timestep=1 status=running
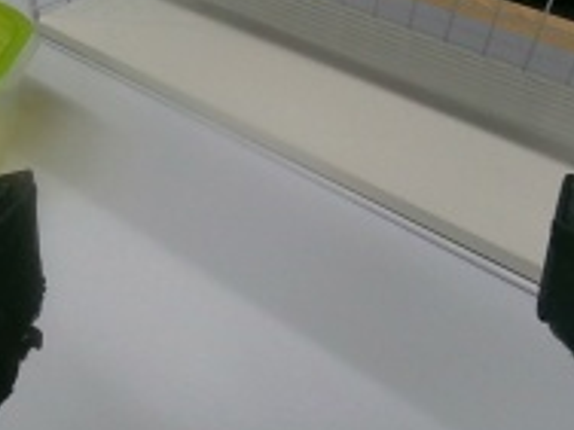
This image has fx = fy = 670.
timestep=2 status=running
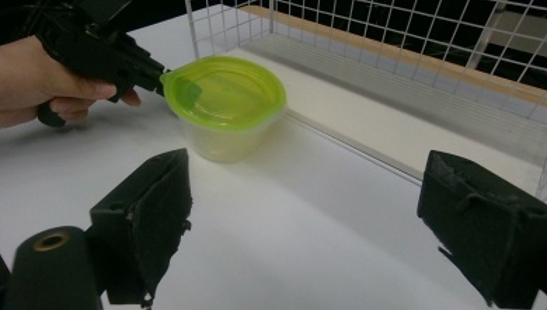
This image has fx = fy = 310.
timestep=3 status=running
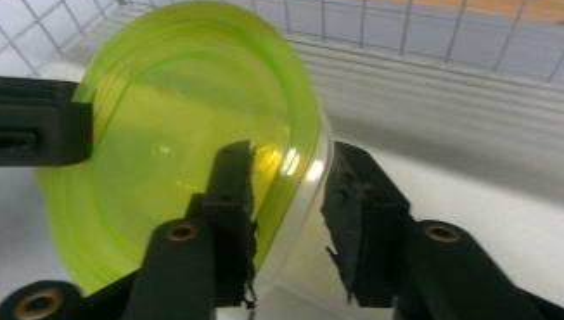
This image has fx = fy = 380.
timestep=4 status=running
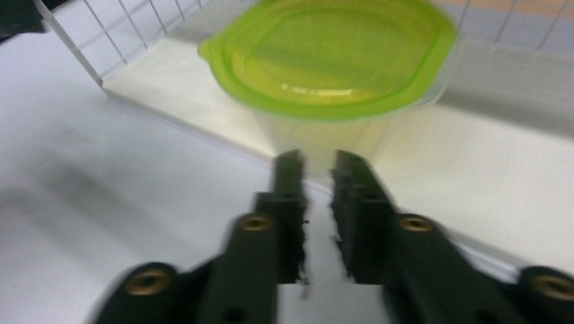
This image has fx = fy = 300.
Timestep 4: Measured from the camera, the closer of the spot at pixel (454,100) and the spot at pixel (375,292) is the spot at pixel (375,292).
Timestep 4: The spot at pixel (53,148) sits 23 cm from the camera.
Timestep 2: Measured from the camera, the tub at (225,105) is 29 cm away.
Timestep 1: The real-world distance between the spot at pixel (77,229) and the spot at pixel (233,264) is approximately 7 cm.
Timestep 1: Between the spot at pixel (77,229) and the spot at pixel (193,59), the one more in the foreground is the spot at pixel (77,229).
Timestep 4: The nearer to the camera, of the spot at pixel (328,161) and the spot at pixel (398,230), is the spot at pixel (398,230).
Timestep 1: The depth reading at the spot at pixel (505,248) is 30 cm.
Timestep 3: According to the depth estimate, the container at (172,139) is 12 cm from the camera.
